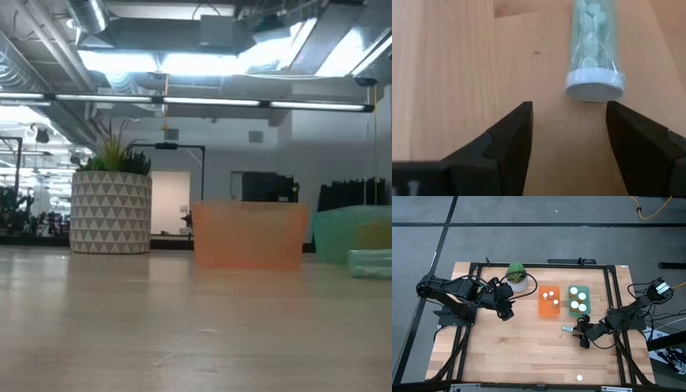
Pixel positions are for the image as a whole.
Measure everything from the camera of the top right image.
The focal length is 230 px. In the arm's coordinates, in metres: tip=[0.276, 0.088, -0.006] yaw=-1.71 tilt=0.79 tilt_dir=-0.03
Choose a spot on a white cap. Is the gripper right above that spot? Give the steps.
White cap: pixel (595, 84)
Where the gripper would land: (575, 117)
Offset right in the image ≈ 0.009 m
Offset up in the image ≈ 0.007 m
Image right, in the arm's axes = (cos(yaw), sin(yaw)) = (cos(-1.71), sin(-1.71)) = (-0.139, -0.990)
Image up, in the arm's axes = (-sin(yaw), cos(yaw)) = (0.990, -0.139)
Move = offset right × image right + offset up × image up = 0.009 × (-0.139, -0.990) + 0.007 × (0.990, -0.139) = (0.006, -0.010) m
Goal = tip + move = (0.276, 0.088) + (0.006, -0.010) = (0.282, 0.078) m
Length of the move = √(0.006² + (-0.010)²) = 0.012 m
Lined up (within 0.02 m)? 0.012 < 0.02, so yes
